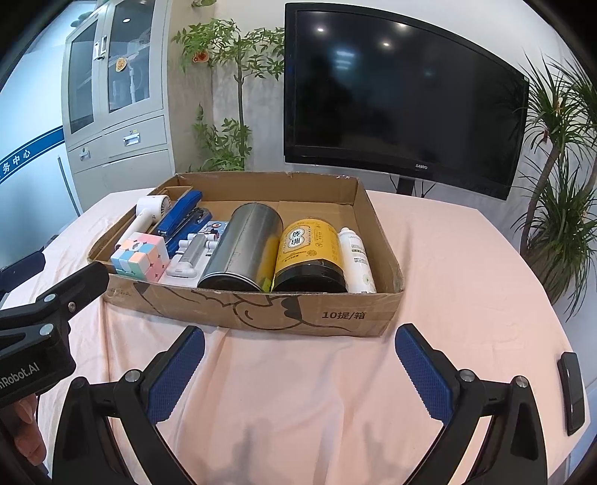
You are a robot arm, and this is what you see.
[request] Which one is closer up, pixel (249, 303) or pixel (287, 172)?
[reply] pixel (249, 303)
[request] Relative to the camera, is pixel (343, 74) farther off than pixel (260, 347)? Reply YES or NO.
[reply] YES
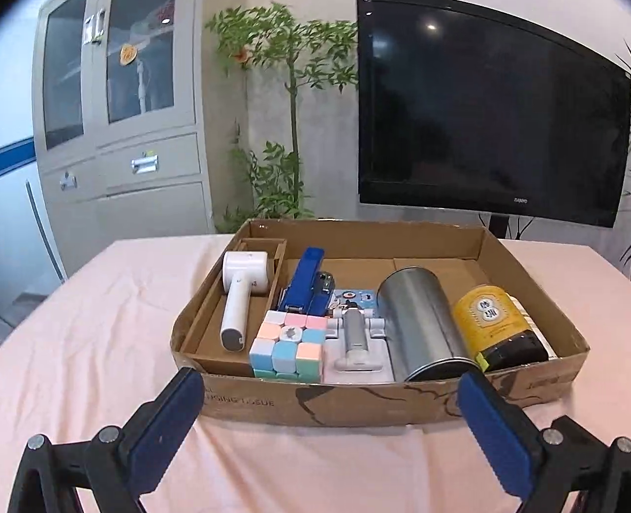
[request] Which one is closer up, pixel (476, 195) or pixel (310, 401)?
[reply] pixel (310, 401)
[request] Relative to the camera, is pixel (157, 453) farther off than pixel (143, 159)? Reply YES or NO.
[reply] NO
